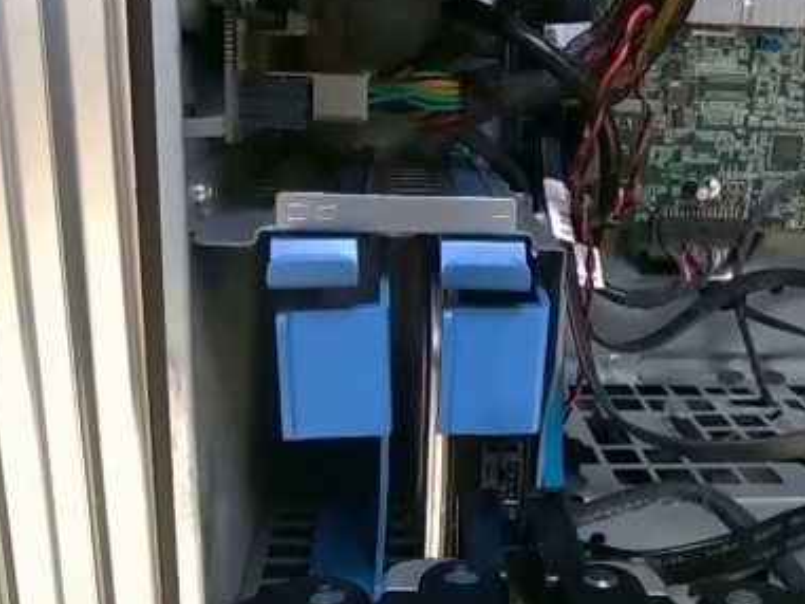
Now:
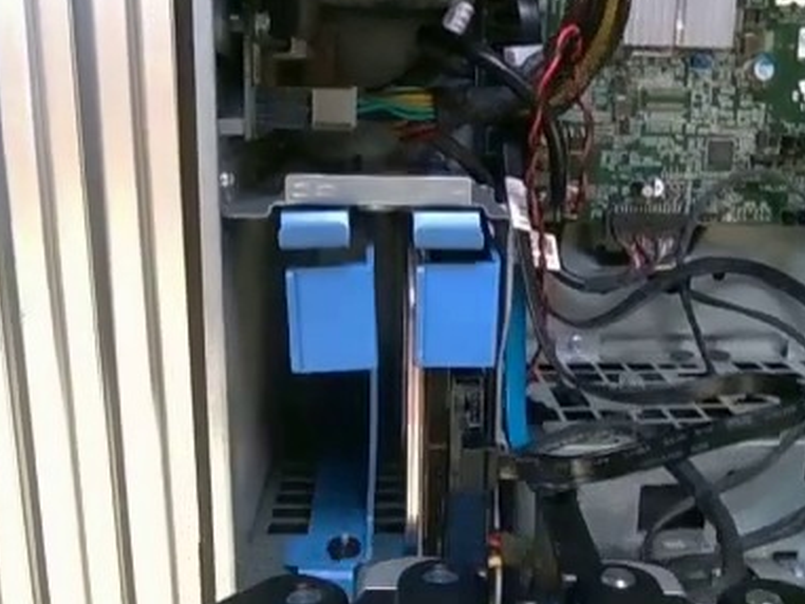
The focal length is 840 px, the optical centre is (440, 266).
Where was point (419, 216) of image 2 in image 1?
[447, 246]
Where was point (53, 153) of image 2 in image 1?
[19, 137]
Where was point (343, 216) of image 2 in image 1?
[350, 245]
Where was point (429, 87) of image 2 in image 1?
[455, 71]
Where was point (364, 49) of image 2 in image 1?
[378, 23]
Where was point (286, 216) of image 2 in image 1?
[277, 245]
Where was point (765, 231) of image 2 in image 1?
out of view
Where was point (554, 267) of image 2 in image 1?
[599, 285]
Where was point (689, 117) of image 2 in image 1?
[753, 107]
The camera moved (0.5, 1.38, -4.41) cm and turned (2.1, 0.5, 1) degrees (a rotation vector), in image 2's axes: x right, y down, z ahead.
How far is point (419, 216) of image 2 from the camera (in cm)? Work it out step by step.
In image 1: (447, 246)
Lens distortion: small
Without the rotation = (447, 246) rotated by (-2.1, -0.5, -1) degrees = (440, 277)
Parallax in y = 277 - 216 = 61 px
Pixels from centre = 277 - 266 = 11 px
Depth = (focal length * move down - pixels from centre * move ahead) / parallax = (840 * 1.38 - 11 * (-4.41)) / 61 = (1159.2 - (-48.51)) / 61 = 1207.71 / 61 = 19.8 cm
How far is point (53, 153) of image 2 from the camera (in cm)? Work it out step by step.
In image 1: (19, 137)
Lens distortion: small
Without the rotation = (19, 137) rotated by (-2.1, -0.5, -1) degrees = (10, 175)
Parallax in x = 10 - 53 = -43 px
Pixels from centre = 10 - 440 = -430 px
Depth = (focal length * move right - pixels from centre * move ahead) / parallax = (840 * 0.5 - (-430) * (-4.41)) / (-43) = (420 - 1896.3) / (-43) = -1476.3 / (-43) = 34.3 cm
